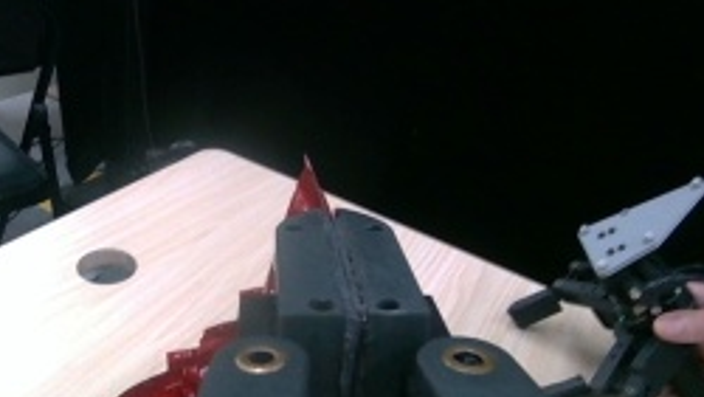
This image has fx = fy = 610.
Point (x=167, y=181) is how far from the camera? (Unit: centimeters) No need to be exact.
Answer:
64 centimeters.
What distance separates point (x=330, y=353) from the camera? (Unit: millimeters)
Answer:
80 millimeters.
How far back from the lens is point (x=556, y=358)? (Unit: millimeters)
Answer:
515 millimeters.
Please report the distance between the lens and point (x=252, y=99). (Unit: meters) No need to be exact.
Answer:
1.46 meters.
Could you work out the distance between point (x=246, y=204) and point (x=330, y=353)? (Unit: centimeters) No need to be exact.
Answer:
56 centimeters.
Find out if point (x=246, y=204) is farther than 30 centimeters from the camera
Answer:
Yep.
